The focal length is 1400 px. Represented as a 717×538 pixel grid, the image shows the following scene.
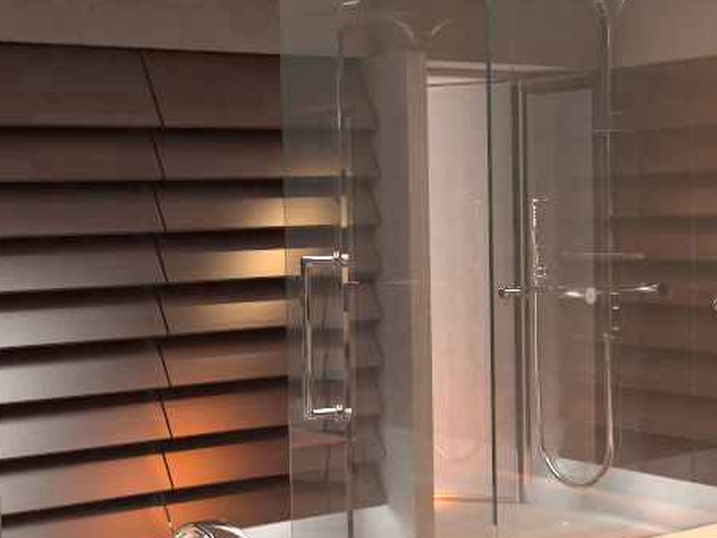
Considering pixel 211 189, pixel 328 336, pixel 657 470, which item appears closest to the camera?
pixel 328 336

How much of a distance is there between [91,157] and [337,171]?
1833 mm

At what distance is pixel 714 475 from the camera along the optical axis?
3.97m

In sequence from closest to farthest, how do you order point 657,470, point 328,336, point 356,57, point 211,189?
point 328,336
point 657,470
point 356,57
point 211,189

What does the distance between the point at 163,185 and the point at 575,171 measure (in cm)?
199

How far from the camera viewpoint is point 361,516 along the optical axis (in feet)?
14.3

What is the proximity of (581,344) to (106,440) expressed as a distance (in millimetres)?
1998

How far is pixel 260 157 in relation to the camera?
210 inches

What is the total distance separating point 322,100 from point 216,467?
2140 millimetres

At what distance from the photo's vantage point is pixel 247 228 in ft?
17.3

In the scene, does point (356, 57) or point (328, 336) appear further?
point (356, 57)

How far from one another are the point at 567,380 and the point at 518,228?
42 centimetres

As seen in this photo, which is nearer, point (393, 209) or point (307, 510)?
point (307, 510)

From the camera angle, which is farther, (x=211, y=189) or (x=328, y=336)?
(x=211, y=189)

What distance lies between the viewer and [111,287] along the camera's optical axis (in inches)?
195

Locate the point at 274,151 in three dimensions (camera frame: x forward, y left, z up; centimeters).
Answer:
(539, 32, 45)

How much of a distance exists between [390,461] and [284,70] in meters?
1.27

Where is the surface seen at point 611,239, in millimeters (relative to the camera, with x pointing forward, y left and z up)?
(3702, -656, 76)

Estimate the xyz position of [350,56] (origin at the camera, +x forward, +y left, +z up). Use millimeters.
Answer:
(4279, 26, 646)

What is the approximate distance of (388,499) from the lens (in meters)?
4.41

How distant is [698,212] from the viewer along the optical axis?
3.90 metres

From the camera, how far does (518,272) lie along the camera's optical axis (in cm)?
351

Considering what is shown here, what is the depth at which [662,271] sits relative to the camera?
12.5 feet
